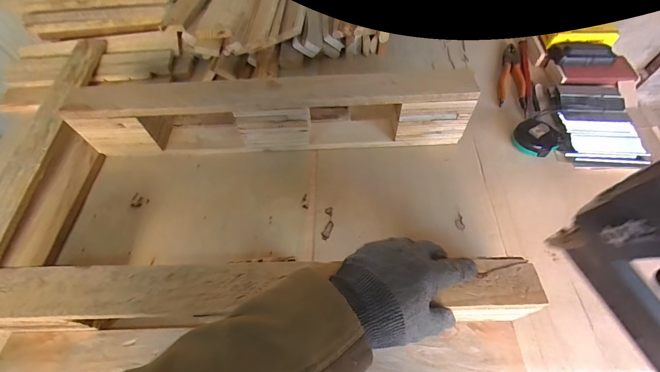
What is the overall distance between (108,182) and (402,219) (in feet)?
1.72

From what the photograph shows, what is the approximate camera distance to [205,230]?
488mm

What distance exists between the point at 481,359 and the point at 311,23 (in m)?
0.69

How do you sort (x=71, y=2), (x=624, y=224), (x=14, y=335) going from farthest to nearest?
1. (x=71, y=2)
2. (x=14, y=335)
3. (x=624, y=224)

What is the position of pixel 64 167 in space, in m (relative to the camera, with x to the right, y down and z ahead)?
(-0.491, -0.034, 0.564)

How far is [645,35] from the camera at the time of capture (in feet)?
3.43

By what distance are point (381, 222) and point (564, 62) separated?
1.640 feet

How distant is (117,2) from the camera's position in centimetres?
73.3

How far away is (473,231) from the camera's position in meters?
0.47

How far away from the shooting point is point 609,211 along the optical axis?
198mm

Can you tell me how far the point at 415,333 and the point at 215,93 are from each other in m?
0.45

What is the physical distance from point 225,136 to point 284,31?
10.32 inches

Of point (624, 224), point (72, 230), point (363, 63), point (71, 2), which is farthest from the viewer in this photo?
point (71, 2)

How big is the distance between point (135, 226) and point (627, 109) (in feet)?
2.96

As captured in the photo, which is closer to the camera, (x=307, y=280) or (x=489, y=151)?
(x=307, y=280)

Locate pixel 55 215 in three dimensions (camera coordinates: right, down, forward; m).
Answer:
(-0.441, 0.047, 0.492)

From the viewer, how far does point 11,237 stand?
48.0 centimetres

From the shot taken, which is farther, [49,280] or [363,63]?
[363,63]

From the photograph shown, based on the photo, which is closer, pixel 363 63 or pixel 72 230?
pixel 72 230

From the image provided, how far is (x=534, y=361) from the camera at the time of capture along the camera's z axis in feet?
1.23

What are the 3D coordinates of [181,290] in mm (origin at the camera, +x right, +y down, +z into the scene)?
(-162, 114, 335)

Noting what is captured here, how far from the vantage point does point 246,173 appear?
1.769 feet

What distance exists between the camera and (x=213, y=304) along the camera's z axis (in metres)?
0.32
